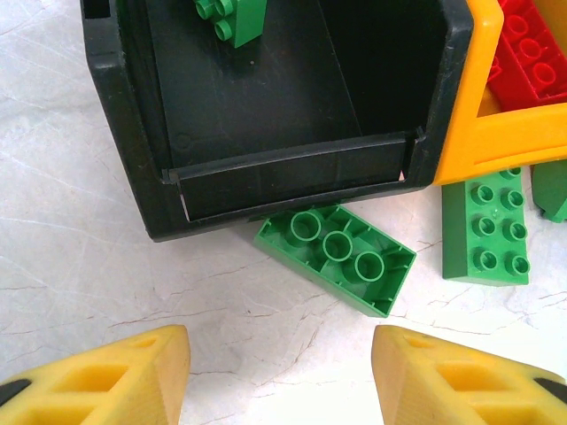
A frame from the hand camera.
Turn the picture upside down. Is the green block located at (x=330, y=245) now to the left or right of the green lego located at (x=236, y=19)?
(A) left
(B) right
(A) left
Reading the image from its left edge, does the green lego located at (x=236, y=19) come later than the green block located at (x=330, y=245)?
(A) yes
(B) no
(B) no
